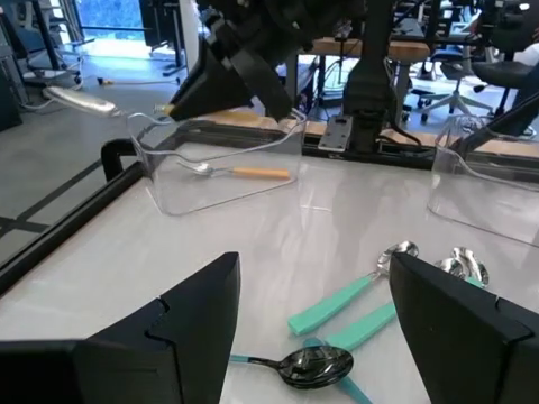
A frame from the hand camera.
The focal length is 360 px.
Which direction, right or left, takes the gripper farther from the blue handle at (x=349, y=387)?
A: left
B: right
A
So if the spoon at (x=304, y=321) were to go to where the blue handle at (x=349, y=387) is, what's that move in the camera's left/right, up/down and forward/back?
A: right 3.5 centimetres; down 4.2 centimetres; back 4.5 centimetres
B: left 3.5 centimetres; up 4.2 centimetres; back 4.5 centimetres
C: left 3.5 centimetres; down 4.2 centimetres; back 4.5 centimetres
D: right 3.5 centimetres; up 4.2 centimetres; back 4.5 centimetres
A
